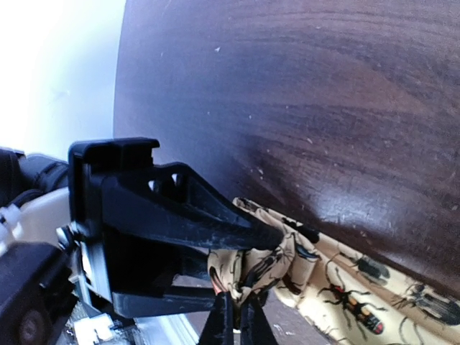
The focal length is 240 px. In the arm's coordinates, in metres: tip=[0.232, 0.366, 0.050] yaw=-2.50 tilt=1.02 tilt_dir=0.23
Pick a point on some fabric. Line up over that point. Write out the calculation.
Fabric: pixel (360, 301)
Where the gripper would land: (281, 283)
Gap right in the image: about 0.039 m
Gap up in the image: about 0.006 m (as if seen from straight overhead; perspective puts the point's pixel below the landing spot)
Image right, in the arm's axes = (cos(yaw), sin(yaw)) = (cos(-2.50), sin(-2.50)) = (-0.801, -0.598)
Image up, in the arm's axes = (-sin(yaw), cos(yaw)) = (0.598, -0.801)
Move = gap right * image right + gap up * image up = 0.039 * (-0.801, -0.598) + 0.006 * (0.598, -0.801) = (-0.028, -0.028) m
Target = tip + move = (0.232, 0.366) + (-0.028, -0.028) = (0.204, 0.338) m
Length of the move = sqrt((-0.028)^2 + (-0.028)^2) = 0.040 m
Lined up already (within 0.02 m)? 0.040 >= 0.02, so no
